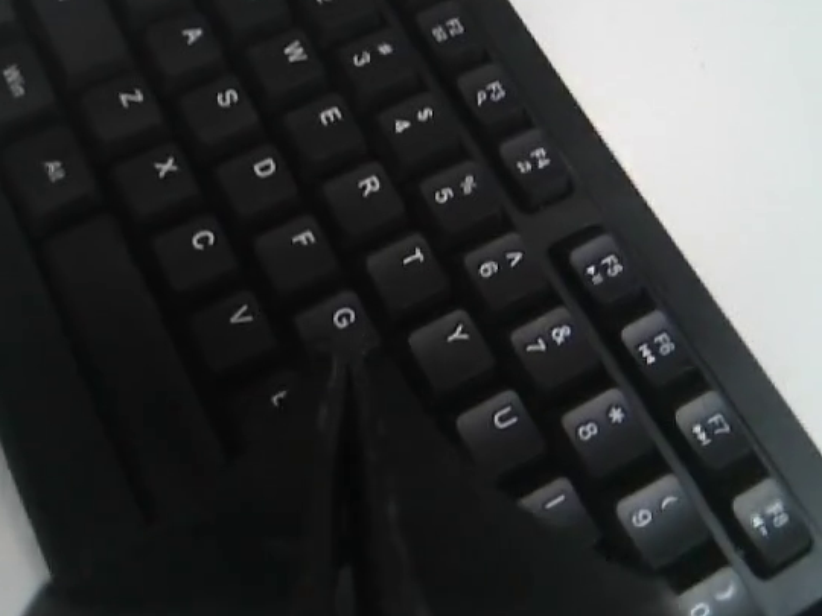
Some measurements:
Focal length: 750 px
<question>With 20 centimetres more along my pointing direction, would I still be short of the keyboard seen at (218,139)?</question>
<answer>No.</answer>
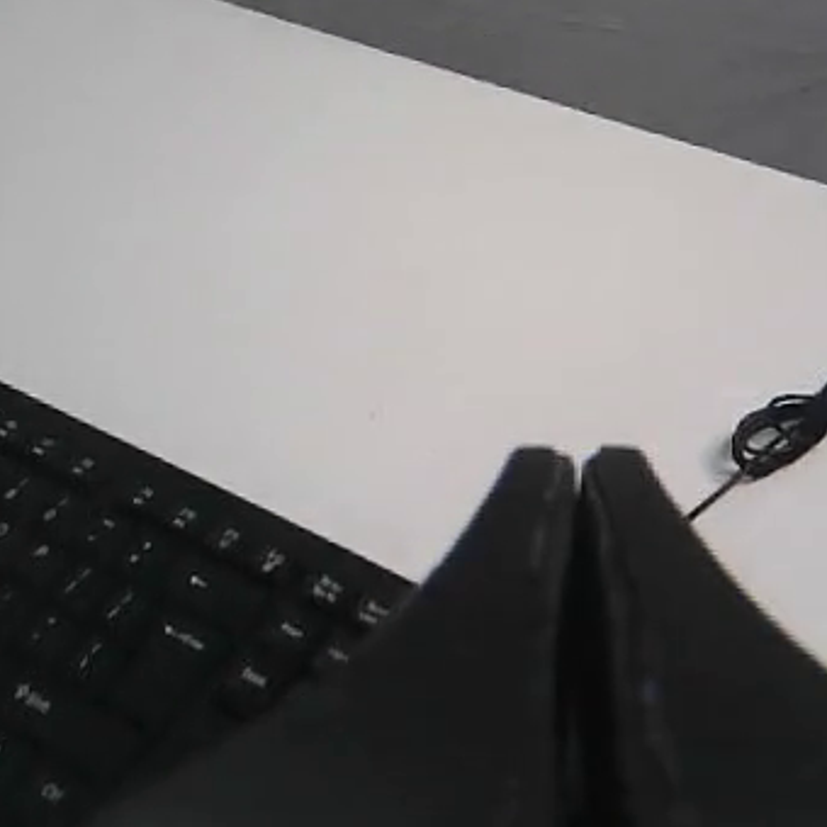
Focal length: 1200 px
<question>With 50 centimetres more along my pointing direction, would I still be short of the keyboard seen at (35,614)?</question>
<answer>No.</answer>
